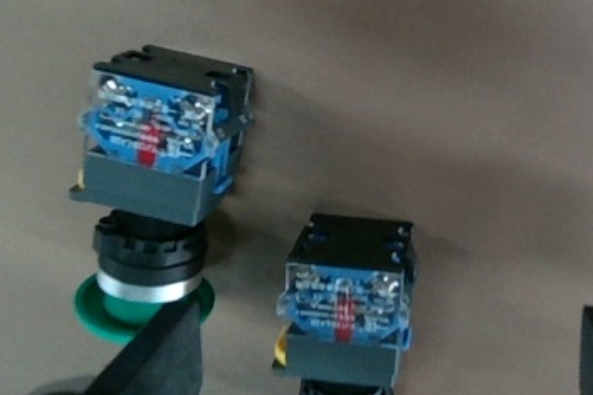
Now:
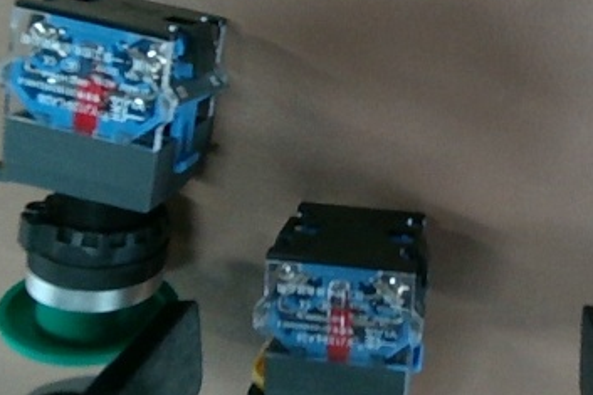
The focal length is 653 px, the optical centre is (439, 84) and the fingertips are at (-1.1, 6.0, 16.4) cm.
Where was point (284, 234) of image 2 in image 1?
[300, 241]
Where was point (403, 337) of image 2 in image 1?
[394, 322]
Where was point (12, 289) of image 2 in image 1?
[86, 282]
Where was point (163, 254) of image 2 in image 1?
[204, 256]
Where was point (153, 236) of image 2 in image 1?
[197, 243]
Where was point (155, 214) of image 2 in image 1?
[199, 226]
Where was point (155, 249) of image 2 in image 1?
[198, 253]
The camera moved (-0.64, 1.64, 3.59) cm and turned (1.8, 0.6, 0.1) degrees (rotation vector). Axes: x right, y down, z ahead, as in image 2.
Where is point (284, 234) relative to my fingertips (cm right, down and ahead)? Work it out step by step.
Same point in image 1: (300, 241)
Lens distortion: small
Corrected for the turn = (300, 241) rotated by (-1.8, -0.6, -0.1) degrees = (292, 264)
Disparity in y = 264 - 234 = 30 px
Pixels from centre = 264 - 84 = 180 px
Depth = (focal length · move down - pixels from centre · move ahead) / disparity = (653 · 1.64 - 180 · 3.59) / 30 = (1070.92 - 646.2) / 30 = 424.72 / 30 = 14.2 cm
Right of the camera = (x - centre x) · depth / focal length = (284 - 439) · 14.2 / 653 = -3.4 cm
Down from the camera = (y - centre y) · depth / focal length = (234 - 84) · 14.2 / 653 = 3.3 cm
Offset = (right, down, depth) - fingertips = (-3.4, 3.3, 14.2) - (-1.1, 6.0, 16.4) = (-2.3, -2.7, -2.2) cm
Between the fingers? no
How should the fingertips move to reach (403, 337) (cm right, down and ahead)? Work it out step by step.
Same point in image 1: (394, 322)
Lens distortion: small
Corrected for the turn = (394, 322) rotated by (-1.8, -0.6, -0.1) degrees = (387, 346)
Disparity in x = 387 - 403 = -16 px
Pixels from centre = 387 - 439 = -52 px
Depth = (focal length · move right - pixels from centre · move ahead) / disparity = (653 · (-0.64) - (-52) · 3.59) / (-16) = (-417.92 - (-186.68)) / (-16) = -231.24 / (-16) = 14.5 cm
Right of the camera = (x - centre x) · depth / focal length = (403 - 439) · 14.5 / 653 = -0.8 cm
Down from the camera = (y - centre y) · depth / focal length = (337 - 84) · 14.5 / 653 = 5.6 cm
Offset = (right, down, depth) - fingertips = (-0.8, 5.6, 14.5) - (-1.1, 6.0, 16.4) = (0.3, -0.4, -1.9) cm
Between the fingers? yes
